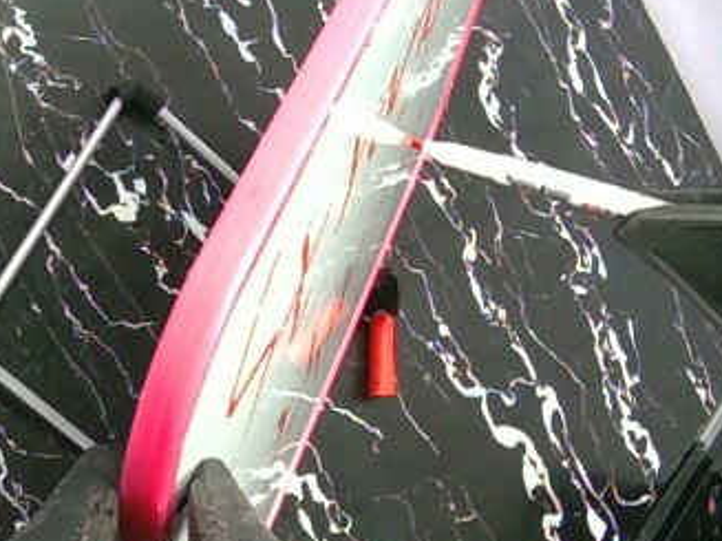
Operator: Of the two, pixel column 716, row 76 and pixel column 259, row 219, which one is farther back?
Robot: pixel column 716, row 76
Operator: quick q: pixel column 190, row 343 under 59 mm from the cam? Write 1 for yes and 0 for no.
Robot: 0
Operator: How far does pixel column 533, row 299 lie from the point of view of this shot?
Robot: around 592 mm
Operator: I'm trying to figure out if pixel column 464, row 266 or pixel column 199, row 175 is closer to the camera. Which?
Robot: pixel column 199, row 175
Operator: What's the camera's distance to pixel column 707, row 142?
Robot: around 808 mm
